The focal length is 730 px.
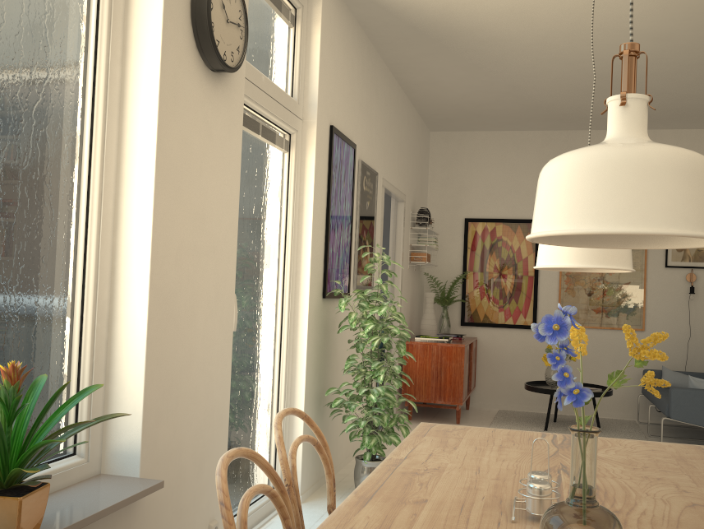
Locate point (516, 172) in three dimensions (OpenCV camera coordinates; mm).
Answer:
(1716, -960, 7573)

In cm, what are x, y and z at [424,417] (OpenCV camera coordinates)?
(68, 143, 680)

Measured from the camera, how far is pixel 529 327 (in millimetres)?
7443

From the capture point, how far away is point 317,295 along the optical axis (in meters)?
4.10

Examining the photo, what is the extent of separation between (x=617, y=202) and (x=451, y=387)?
5.73 m

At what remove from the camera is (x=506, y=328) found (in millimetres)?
7525

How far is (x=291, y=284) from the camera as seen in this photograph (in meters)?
3.92

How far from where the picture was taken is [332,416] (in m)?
4.47

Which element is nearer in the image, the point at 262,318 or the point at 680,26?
the point at 262,318

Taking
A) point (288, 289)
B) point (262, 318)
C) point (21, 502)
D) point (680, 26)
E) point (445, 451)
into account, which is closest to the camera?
point (21, 502)

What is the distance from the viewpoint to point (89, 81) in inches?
91.1

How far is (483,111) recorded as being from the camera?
22.5 ft

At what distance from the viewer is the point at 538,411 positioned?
291 inches

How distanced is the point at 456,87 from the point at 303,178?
2625mm

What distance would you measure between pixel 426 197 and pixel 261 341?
14.5 ft

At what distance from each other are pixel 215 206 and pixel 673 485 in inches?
74.0

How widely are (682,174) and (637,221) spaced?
0.24 ft

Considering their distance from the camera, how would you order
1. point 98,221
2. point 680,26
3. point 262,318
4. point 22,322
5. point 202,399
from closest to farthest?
1. point 22,322
2. point 98,221
3. point 202,399
4. point 262,318
5. point 680,26

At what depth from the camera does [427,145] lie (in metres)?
7.67

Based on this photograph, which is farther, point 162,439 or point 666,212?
point 162,439

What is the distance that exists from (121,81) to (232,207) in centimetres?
71

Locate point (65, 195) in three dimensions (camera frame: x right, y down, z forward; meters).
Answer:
(-0.86, -0.21, 2.21)

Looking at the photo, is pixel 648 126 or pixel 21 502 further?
pixel 648 126
